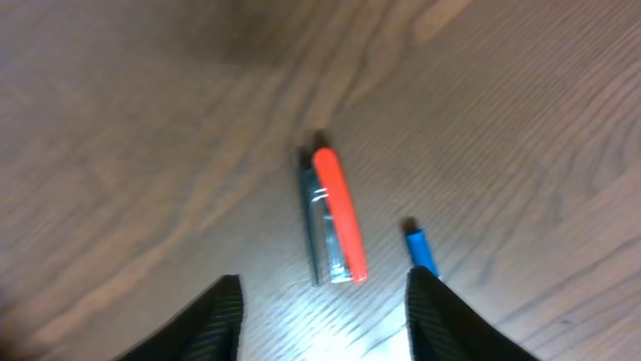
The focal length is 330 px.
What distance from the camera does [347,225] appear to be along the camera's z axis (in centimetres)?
23.4

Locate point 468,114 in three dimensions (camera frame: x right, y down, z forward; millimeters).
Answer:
(116, -49, 249)

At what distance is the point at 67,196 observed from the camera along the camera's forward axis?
25.2 cm

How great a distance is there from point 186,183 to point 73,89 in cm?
11.1

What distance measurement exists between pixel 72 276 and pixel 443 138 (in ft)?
1.024

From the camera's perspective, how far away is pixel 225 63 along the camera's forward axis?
24.4 cm

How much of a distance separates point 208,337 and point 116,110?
0.238 meters

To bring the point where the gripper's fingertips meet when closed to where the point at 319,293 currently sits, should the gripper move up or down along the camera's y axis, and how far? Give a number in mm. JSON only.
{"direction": "down", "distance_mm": 56}

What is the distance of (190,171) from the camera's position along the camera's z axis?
0.251m

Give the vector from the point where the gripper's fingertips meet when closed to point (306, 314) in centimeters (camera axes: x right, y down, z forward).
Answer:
(-0.8, 7.4, 16.6)

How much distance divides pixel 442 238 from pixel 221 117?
196 mm

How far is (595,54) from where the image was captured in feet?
0.808

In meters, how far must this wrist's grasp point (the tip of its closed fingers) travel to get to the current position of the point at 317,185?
0.145

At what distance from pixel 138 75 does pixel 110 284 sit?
0.543 ft

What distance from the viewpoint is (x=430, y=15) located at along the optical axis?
24.3cm

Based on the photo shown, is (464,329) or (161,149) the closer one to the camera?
(464,329)

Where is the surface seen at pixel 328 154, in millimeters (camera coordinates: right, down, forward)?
(7, -17, 230)

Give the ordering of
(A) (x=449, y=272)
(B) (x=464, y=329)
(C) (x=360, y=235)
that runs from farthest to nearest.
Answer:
(A) (x=449, y=272), (C) (x=360, y=235), (B) (x=464, y=329)

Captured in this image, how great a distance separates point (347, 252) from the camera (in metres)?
0.236

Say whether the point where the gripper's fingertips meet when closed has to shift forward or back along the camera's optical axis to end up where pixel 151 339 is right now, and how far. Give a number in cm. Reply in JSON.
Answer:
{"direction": "back", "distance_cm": 3.7}

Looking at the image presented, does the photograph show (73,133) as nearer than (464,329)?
No

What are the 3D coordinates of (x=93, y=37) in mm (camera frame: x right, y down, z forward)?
(-169, -106, 242)

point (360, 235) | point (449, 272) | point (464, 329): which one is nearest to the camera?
point (464, 329)

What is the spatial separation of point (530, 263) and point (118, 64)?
1.171 feet

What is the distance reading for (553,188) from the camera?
0.254m

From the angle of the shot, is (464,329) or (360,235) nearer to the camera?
(464,329)

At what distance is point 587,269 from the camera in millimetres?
260
